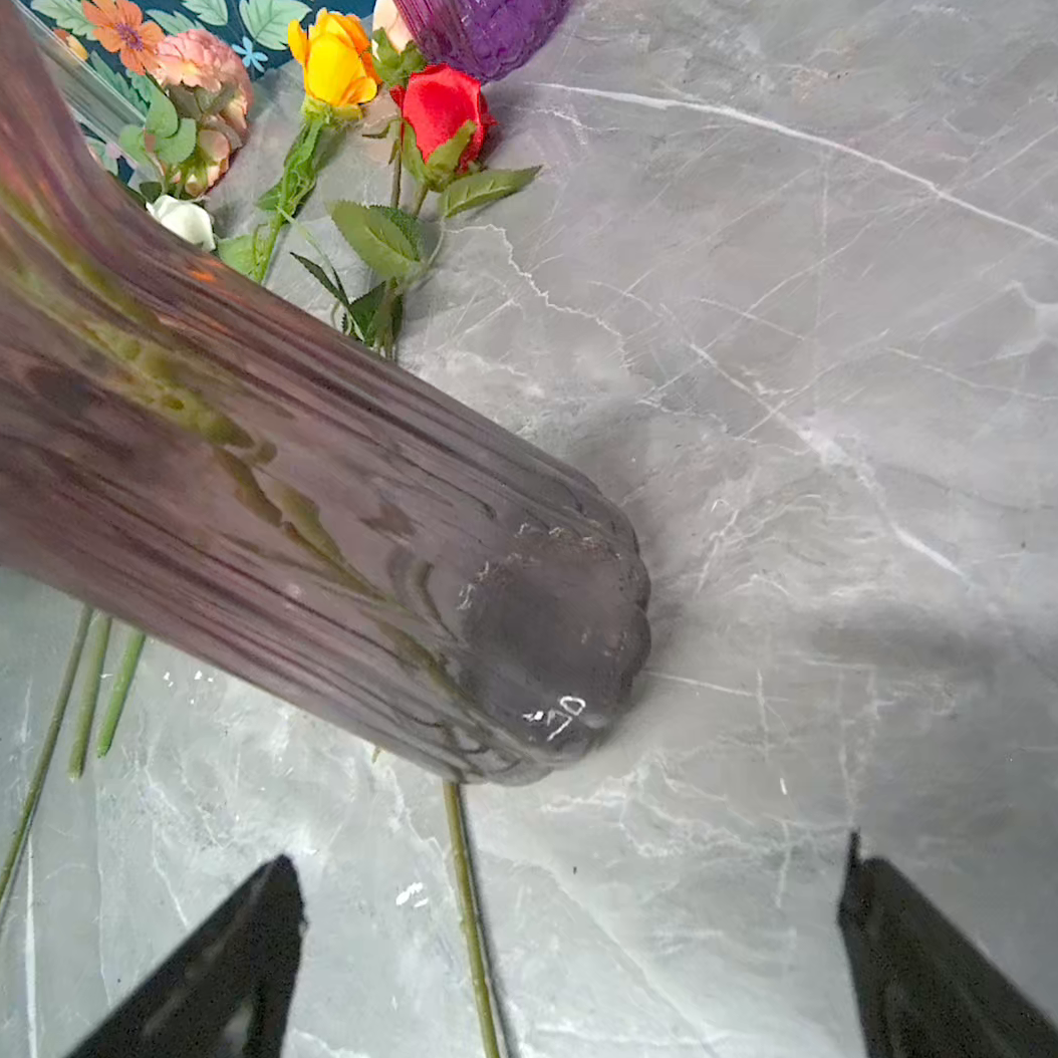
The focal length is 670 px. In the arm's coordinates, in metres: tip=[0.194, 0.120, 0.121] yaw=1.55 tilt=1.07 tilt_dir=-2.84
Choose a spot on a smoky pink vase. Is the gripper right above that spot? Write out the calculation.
Smoky pink vase: at (185, 470)
Spot straight below the gripper: (780, 904)
Offset right in the picture ≈ -0.052 m
Offset up in the picture ≈ 0.061 m
Picture right, in the arm's axes = (cos(yaw), sin(yaw)) = (cos(1.55), sin(1.55)) = (0.021, 1.000)
Picture up, in the arm's axes = (-sin(yaw), cos(yaw)) = (-1.000, 0.021)
Move = offset right × picture right + offset up × picture up = -0.052 × (0.021, 1.000) + 0.061 × (-1.000, 0.021) = (-0.062, -0.051) m
Goal = tip + move = (0.194, 0.120) + (-0.062, -0.051) = (0.132, 0.069) m
Distance to move = √((-0.062)² + (-0.051)²) = 0.080 m
Lined up (within 0.02 m)? 0.080 ≥ 0.02, so no
